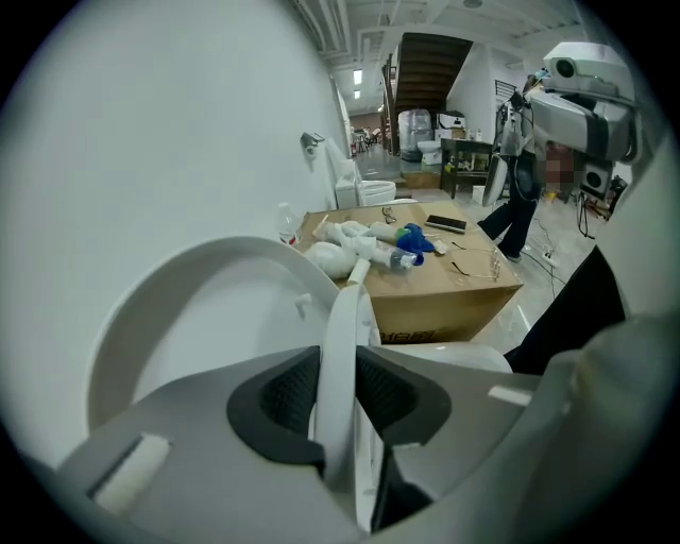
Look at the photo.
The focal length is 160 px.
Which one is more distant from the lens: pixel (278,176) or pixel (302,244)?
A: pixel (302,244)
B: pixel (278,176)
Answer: B
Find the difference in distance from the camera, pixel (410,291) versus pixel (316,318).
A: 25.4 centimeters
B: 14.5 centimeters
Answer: B
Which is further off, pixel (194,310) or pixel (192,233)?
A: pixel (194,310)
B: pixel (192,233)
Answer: B
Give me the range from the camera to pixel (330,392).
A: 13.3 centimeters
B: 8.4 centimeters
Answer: B
